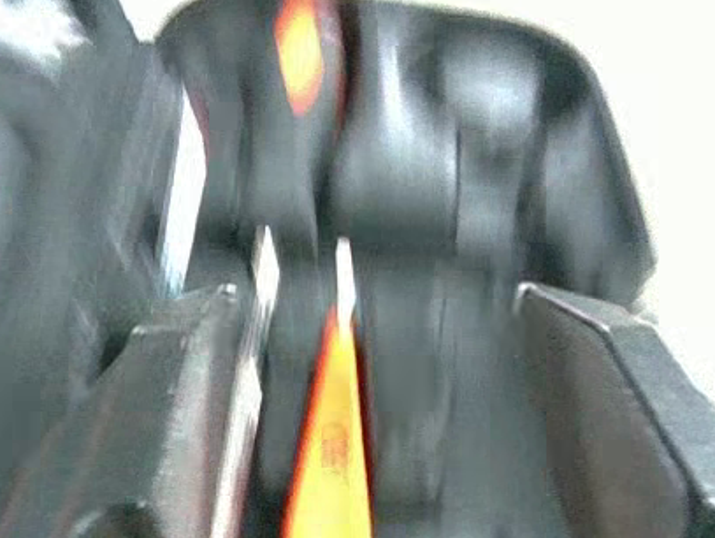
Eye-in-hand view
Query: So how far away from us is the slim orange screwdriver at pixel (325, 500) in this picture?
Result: Roughly 13.8 centimetres.
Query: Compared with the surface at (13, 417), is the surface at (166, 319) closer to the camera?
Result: yes
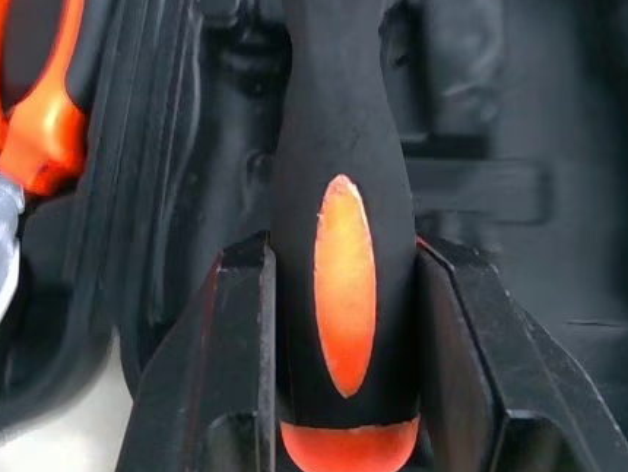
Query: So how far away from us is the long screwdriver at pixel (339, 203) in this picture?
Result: Roughly 8.0 centimetres.
